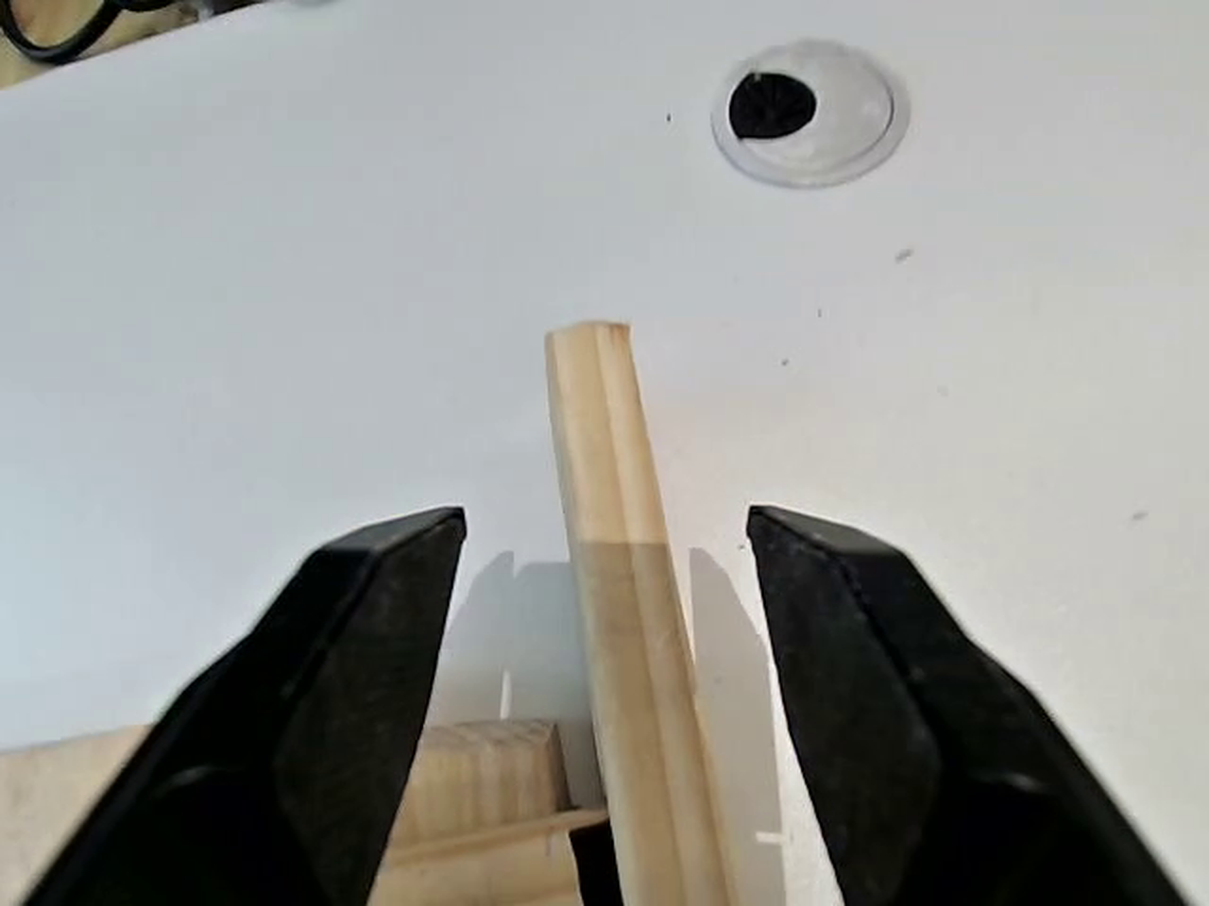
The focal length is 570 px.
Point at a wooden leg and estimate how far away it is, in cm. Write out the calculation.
Position in the image: (618, 474)
Opposite edges: (582, 626), (681, 609)
Span in the image = sqrt((681 - 582)^2 + (626 - 609)^2) = 100 px
Actual span ≈ 1.8 cm
Depth = focal length * actual span / span in the image = 570 * 1.8 / 100 = 10.3 cm
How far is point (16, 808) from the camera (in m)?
0.125
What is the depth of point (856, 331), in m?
0.156
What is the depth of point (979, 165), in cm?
16.4
